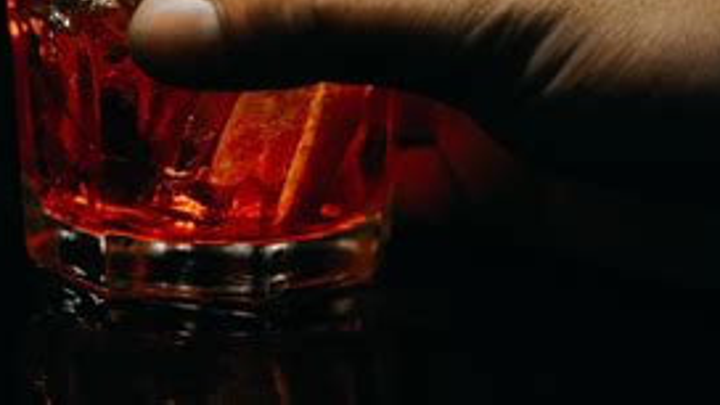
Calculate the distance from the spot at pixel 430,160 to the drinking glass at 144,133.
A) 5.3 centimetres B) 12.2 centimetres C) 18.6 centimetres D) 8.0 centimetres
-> B
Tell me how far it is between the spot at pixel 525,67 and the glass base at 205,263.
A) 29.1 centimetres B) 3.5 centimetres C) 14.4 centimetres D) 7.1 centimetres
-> D
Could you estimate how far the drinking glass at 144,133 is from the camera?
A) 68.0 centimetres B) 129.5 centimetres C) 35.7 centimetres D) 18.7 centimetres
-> C
